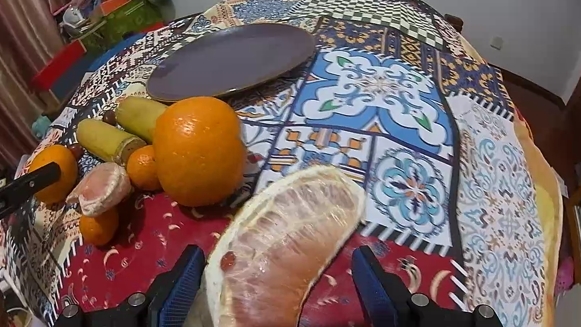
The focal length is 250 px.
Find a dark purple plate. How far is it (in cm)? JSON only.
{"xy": [231, 61], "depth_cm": 25.6}
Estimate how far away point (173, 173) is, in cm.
12.3
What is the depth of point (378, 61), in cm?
21.3
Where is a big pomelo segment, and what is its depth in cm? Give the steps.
Position in the image: (284, 267)
Opposite edges: (222, 235), (313, 285)
Span in the image = √((313 - 222)² + (285 - 235)²) = 104 px
True span ≈ 4.8 cm
Distance from the camera = focal length × true span / span in the image = 250 × 4.8 / 104 = 11.5 cm
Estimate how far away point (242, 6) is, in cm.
39.7
